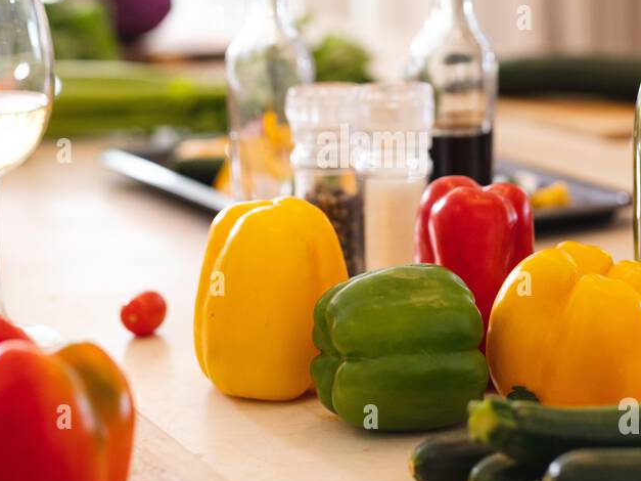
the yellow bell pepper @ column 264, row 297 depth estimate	1.30 m
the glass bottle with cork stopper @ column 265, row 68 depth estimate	1.77 m
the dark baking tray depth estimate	1.83 m
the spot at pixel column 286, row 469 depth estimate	1.23 m
